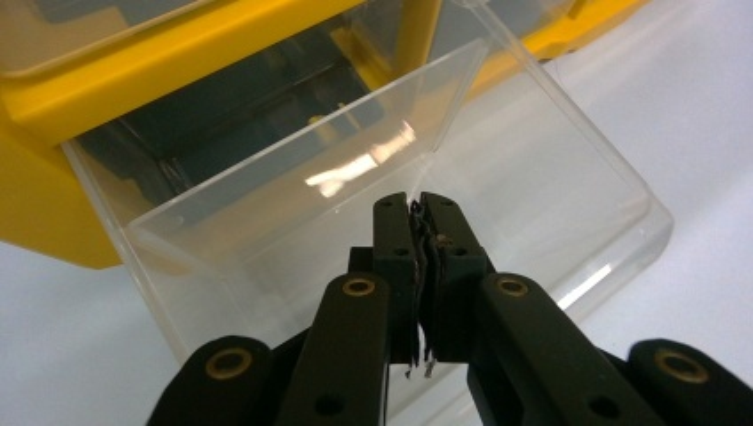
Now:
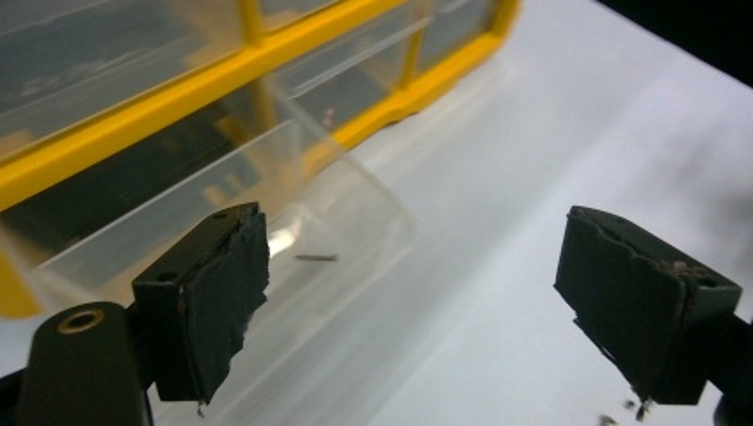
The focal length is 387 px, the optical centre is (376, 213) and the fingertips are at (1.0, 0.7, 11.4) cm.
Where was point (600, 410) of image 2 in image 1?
out of view
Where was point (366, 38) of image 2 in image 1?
out of view
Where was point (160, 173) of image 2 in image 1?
[259, 93]
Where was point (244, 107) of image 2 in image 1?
[371, 15]
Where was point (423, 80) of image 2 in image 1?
[598, 6]
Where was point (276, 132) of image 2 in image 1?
[452, 57]
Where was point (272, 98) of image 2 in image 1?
[442, 5]
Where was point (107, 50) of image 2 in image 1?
out of view
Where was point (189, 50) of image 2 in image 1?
out of view
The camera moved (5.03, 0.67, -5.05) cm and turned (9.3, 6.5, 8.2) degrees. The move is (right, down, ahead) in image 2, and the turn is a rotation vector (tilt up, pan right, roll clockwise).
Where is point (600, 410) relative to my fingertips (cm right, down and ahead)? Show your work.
Match in image 1: out of view, so can't triangulate
Estimated depth ~ 22.7 cm
Right of the camera ~ 13.3 cm
Down from the camera ~ 11.7 cm
Offset = (right, down, depth) - fingertips = (13.3, 11.7, 22.7) - (1.0, 0.7, 11.4) = (12.3, 11.0, 11.3) cm
Would closing now pinch that exact spot? no
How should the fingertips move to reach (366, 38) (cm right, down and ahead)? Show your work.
Match in image 1: out of view, so can't triangulate
Estimated depth ~ 21.2 cm
Right of the camera = (x - centre x) * depth / focal length = (366 - 376) * 21.2 / 387 = -0.5 cm
Down from the camera = (y - centre y) * depth / focal length = (38 - 213) * 21.2 / 387 = -9.6 cm
Offset = (right, down, depth) - fingertips = (-0.5, -9.6, 21.2) - (1.0, 0.7, 11.4) = (-1.5, -10.3, 9.8) cm
Would closing now pinch that exact spot? no
